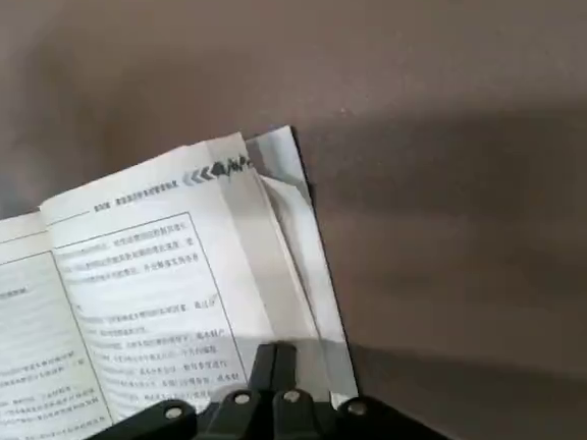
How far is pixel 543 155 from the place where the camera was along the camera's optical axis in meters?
0.10

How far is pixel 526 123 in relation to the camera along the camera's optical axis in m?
0.10

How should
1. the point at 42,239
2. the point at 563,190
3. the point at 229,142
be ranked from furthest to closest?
1. the point at 42,239
2. the point at 229,142
3. the point at 563,190

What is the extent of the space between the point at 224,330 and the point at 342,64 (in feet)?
0.35

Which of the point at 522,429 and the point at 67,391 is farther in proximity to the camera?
the point at 67,391

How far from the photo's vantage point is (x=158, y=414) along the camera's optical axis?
0.330 feet

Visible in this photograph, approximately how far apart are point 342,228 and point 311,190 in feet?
0.06

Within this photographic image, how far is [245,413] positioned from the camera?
10.2cm

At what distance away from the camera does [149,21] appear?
7.00 inches

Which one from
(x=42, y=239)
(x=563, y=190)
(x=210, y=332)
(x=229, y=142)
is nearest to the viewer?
(x=563, y=190)

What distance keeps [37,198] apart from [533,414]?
0.901 feet

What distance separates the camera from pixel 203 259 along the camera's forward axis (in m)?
0.15

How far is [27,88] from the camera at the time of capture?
0.25 m

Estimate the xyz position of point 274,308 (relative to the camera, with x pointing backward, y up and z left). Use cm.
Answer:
(-15.0, -3.3, 0.7)

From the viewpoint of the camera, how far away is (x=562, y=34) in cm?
9.0

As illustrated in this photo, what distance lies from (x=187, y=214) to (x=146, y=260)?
3.6cm

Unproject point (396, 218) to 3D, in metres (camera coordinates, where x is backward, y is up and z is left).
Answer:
(-0.126, 0.000, -0.033)

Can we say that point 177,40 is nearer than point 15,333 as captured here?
Yes

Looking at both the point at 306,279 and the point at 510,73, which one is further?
the point at 306,279

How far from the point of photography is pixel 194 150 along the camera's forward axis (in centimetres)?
13.7

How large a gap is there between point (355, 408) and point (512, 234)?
0.06m

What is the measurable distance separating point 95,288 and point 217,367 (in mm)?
68

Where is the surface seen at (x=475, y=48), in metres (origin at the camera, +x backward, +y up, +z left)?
(-0.102, 0.045, -0.047)
